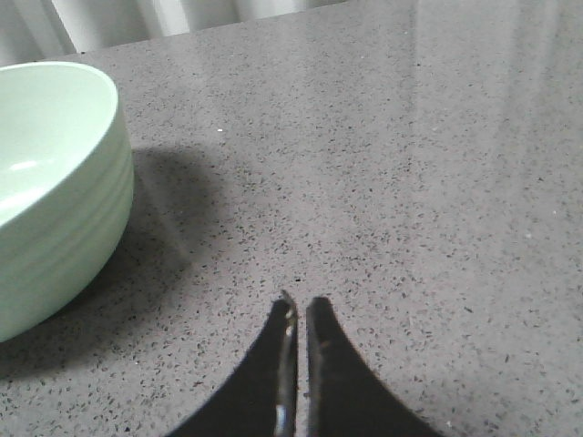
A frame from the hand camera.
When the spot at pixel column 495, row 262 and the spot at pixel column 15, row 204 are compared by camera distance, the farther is the spot at pixel column 15, row 204.
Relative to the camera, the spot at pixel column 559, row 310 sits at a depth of 8.4 in.
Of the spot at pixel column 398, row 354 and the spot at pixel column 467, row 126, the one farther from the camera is the spot at pixel column 467, row 126.
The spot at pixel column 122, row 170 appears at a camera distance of 9.0 in.
